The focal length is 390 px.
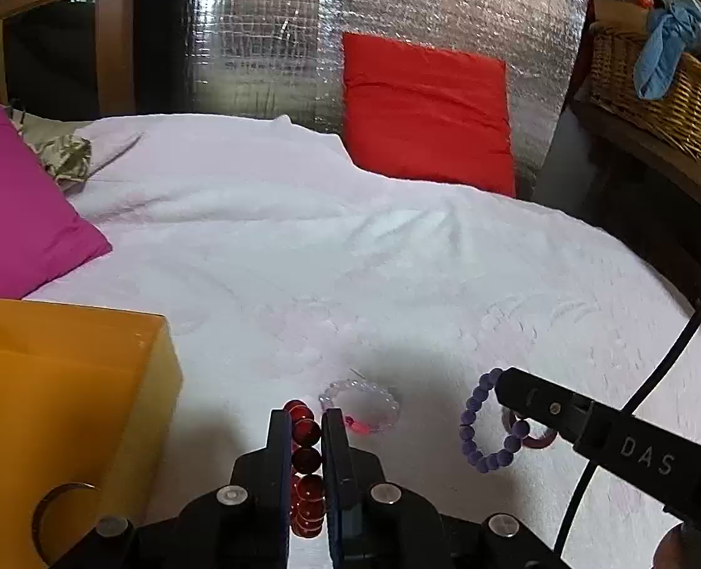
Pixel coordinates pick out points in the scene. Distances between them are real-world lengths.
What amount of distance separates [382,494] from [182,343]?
24.8cm

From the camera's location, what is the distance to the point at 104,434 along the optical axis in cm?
19.9

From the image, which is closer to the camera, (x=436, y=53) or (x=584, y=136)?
(x=436, y=53)

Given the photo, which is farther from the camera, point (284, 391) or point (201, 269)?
point (201, 269)

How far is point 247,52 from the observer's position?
794 mm

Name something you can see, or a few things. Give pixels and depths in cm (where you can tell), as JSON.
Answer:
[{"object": "clear bracelet", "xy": [363, 403]}, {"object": "orange box", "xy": [6, 456], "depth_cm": 16.2}, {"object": "bedspread", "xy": [363, 268], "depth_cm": 40.5}, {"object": "red bead bracelet", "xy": [305, 472]}]

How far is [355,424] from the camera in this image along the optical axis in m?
0.25

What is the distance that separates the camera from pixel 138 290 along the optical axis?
1.065 ft

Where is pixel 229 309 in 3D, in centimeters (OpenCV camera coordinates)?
(-10.4, 2.1, 32.0)

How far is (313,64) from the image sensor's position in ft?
2.71

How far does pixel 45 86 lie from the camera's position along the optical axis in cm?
56.9

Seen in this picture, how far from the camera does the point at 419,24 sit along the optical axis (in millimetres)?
770

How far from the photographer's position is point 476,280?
0.42 metres

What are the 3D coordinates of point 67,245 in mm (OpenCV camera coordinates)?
(-301, -50, 333)

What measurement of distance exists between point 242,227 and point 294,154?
156mm

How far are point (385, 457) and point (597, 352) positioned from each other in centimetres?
28.0

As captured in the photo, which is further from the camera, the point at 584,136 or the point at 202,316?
the point at 584,136

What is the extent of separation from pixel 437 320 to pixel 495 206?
1.211ft
